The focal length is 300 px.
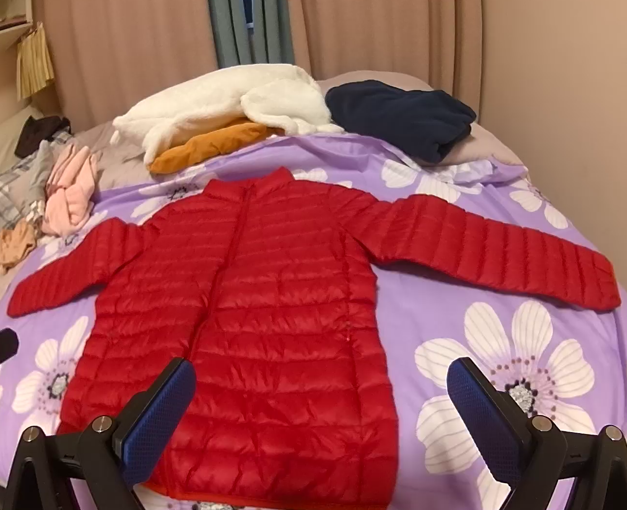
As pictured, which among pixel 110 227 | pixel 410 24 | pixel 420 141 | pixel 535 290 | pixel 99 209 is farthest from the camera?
pixel 410 24

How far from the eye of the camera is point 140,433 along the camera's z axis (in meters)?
0.064

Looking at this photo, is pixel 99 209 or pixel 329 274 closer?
pixel 329 274

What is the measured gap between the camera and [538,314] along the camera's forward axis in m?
0.294

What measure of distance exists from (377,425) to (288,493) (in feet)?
0.318

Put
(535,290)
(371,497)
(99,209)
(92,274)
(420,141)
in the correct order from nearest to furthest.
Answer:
(371,497), (535,290), (92,274), (420,141), (99,209)

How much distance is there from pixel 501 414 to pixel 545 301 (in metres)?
0.348

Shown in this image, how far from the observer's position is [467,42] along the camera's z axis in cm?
104.9

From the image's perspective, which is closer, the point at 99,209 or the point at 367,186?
the point at 367,186

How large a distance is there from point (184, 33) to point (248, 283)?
1388 millimetres

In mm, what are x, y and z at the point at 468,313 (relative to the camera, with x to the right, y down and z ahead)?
(185, 69, 319)

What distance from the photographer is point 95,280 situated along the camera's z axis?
0.409 metres

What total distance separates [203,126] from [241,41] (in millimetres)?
818

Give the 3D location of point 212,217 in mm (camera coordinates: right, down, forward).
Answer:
(-182, -68, 519)

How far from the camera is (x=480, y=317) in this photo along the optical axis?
31.1 centimetres

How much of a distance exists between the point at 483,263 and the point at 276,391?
301mm

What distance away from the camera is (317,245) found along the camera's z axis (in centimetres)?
41.1

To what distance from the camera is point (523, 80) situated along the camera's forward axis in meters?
0.878

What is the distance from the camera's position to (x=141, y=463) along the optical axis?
60 mm

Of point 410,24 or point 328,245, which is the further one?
point 410,24

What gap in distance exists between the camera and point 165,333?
0.301 metres

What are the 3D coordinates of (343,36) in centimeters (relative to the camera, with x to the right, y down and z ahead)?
(12.6, -99.8, 109.9)

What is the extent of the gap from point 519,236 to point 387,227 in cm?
20.7
